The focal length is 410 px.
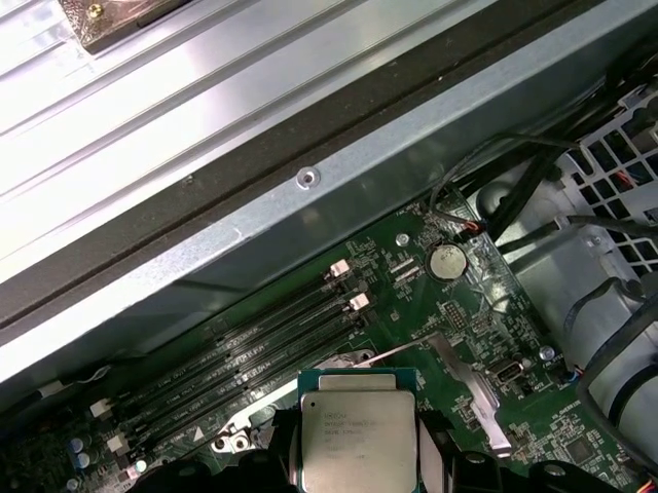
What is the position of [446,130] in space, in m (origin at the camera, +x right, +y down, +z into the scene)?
(0.028, -0.029, 0.096)

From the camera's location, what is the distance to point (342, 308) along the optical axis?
8.97 inches

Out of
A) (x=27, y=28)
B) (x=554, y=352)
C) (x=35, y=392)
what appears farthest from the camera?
(x=27, y=28)

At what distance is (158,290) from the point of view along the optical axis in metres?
0.087

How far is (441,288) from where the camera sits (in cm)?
23.0

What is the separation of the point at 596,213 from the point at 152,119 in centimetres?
28.0

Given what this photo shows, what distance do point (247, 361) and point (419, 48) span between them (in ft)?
0.617

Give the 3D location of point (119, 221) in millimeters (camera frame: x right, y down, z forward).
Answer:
(-44, -7, 86)

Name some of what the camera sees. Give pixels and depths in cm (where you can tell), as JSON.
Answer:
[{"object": "coin battery", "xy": [447, 263], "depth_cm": 22.7}, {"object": "case wall", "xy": [339, 216]}]

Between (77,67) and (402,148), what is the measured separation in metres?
0.280

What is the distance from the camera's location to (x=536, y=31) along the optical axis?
0.289 feet

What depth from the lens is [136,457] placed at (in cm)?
21.3

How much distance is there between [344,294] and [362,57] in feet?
0.502

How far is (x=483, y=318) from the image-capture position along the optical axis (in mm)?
227

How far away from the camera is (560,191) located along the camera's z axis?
0.252m

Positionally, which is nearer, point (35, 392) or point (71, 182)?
point (35, 392)

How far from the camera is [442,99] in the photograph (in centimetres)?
8.7

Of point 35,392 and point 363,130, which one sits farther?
point 35,392
